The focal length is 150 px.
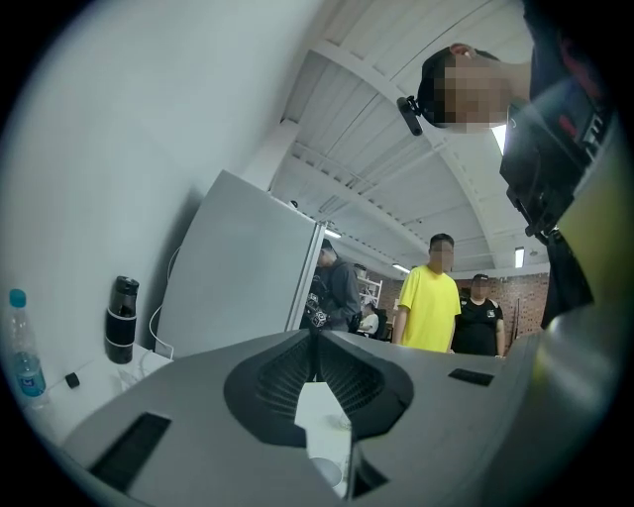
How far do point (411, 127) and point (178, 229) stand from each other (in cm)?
99.6

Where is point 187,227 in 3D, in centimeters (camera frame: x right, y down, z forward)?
(-61.0, -12.7, 57.5)

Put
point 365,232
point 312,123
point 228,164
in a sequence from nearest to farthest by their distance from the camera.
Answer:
point 228,164
point 312,123
point 365,232

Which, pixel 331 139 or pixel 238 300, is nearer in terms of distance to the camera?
pixel 238 300

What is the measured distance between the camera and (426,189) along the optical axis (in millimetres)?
1811

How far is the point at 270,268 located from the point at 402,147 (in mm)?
1939

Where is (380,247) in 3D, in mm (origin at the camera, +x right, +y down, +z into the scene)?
(1797, -196, 4017)

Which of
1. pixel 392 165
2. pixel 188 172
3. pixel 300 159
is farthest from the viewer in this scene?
pixel 300 159

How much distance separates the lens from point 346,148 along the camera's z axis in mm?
1660

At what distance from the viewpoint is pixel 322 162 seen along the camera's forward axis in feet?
6.54

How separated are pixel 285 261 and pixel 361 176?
2010 millimetres

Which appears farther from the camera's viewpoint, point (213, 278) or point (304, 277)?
point (304, 277)

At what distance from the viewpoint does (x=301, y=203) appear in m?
3.13

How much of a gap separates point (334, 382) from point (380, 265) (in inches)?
178.75

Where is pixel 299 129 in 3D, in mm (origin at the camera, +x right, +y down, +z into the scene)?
(-203, -1477, 1463)

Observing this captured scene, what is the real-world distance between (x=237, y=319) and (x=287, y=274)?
0.27m

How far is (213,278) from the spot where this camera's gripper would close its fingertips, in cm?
53.1

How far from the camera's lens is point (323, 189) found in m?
2.31

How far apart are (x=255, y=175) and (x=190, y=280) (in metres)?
1.09

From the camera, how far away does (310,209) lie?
329.4cm

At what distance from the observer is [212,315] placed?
462 mm

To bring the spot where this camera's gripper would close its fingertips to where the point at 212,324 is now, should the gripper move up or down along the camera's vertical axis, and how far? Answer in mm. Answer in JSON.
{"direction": "down", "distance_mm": 207}

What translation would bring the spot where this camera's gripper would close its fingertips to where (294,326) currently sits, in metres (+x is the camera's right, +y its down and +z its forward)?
(-0.106, 0.268, 0.513)

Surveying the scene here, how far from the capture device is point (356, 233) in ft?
12.09

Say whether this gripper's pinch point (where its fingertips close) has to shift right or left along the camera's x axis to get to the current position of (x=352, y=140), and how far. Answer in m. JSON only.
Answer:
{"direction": "right", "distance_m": 0.417}

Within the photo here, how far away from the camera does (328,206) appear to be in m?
3.00

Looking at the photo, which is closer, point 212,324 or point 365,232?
point 212,324
